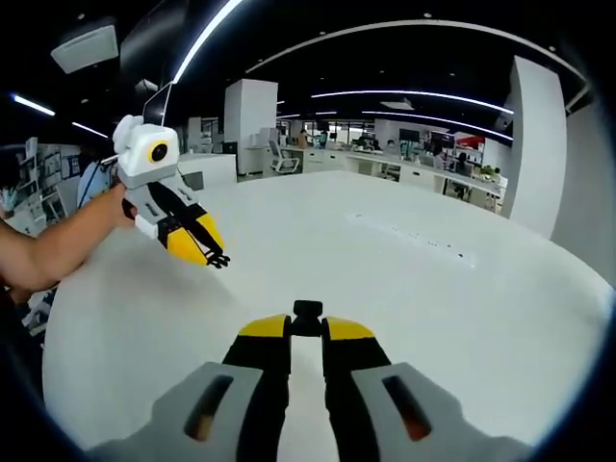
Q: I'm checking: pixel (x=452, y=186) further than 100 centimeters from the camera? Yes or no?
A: Yes.
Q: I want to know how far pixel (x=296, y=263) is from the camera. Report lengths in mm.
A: Roughly 262 millimeters from the viewpoint.
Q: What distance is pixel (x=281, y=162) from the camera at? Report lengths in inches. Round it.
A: 123 inches from the camera.
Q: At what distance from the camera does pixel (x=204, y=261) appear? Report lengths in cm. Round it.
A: 18 centimeters.
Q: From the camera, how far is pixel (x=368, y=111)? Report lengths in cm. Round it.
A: I'd estimate 416 centimeters.
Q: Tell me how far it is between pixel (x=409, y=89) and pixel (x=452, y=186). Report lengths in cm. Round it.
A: I'd say 225 centimeters.
